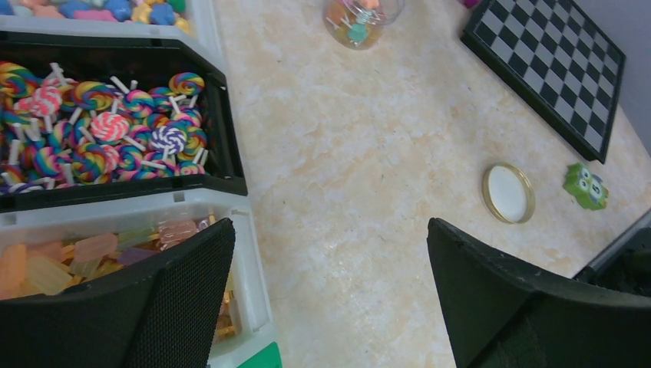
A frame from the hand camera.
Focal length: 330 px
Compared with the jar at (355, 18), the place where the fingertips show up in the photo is lower.
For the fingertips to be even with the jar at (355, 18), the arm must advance 32.2 cm.
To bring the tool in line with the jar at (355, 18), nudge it right.
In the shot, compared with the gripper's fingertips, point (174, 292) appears lower.
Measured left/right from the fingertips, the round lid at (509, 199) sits 24.5 cm right.
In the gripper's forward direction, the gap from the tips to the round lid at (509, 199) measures 19.5 cm.
